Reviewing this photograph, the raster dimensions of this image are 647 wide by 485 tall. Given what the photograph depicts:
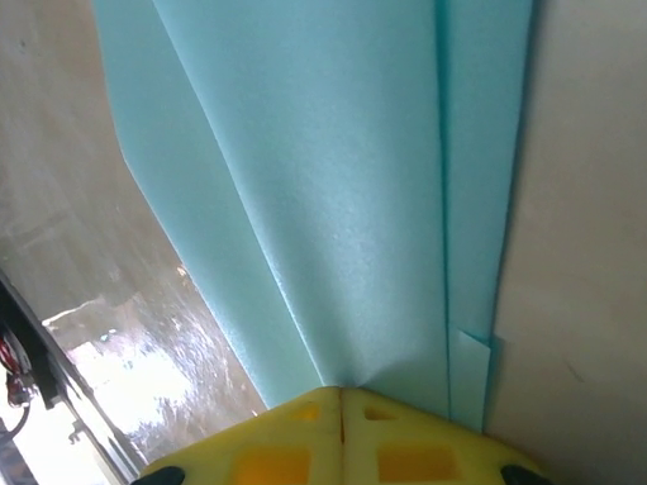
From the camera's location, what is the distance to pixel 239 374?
0.125m

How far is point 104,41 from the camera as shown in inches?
4.27

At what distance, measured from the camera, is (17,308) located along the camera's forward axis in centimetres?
34.2

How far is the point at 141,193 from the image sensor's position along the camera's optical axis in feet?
0.416

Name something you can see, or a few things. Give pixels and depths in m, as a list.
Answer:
- bench (641, 233): 0.047 m

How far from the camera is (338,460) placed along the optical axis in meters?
0.066

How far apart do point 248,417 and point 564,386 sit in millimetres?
90

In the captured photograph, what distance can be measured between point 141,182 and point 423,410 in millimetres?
84

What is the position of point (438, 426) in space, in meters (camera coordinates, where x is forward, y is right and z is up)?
(0.075, 0.017, -0.028)

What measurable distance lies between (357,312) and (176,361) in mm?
93

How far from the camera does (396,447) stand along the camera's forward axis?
0.235 feet

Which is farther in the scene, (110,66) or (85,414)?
(85,414)

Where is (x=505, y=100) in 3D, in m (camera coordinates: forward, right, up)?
(0.051, 0.019, 0.015)

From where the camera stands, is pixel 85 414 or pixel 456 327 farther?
pixel 85 414

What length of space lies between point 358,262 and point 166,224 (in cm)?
6.3

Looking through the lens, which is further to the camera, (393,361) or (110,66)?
(110,66)

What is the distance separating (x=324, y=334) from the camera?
0.089 metres

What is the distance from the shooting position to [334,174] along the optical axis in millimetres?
71
